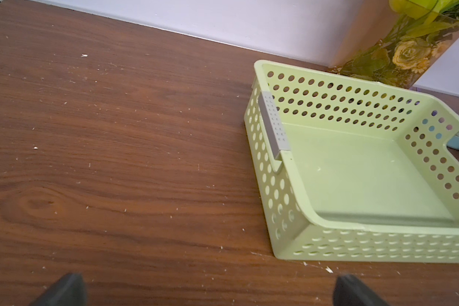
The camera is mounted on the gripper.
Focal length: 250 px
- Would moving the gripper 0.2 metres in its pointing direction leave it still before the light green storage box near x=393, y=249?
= no
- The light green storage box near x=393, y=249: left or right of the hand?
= right
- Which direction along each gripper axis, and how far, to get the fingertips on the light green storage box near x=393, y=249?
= 0.164 metres to the right, 0.098 metres down, 0.092 metres forward
